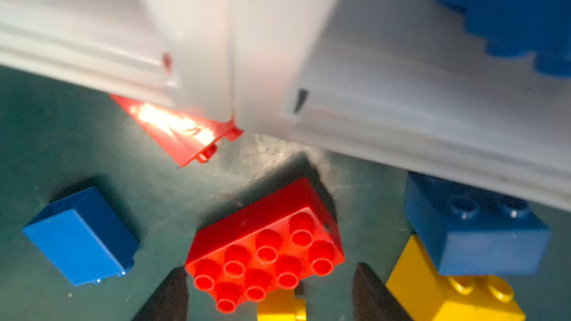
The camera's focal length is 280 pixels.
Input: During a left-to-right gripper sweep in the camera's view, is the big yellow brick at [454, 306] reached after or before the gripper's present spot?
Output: after
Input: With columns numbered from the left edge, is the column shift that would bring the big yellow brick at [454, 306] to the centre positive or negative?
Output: negative
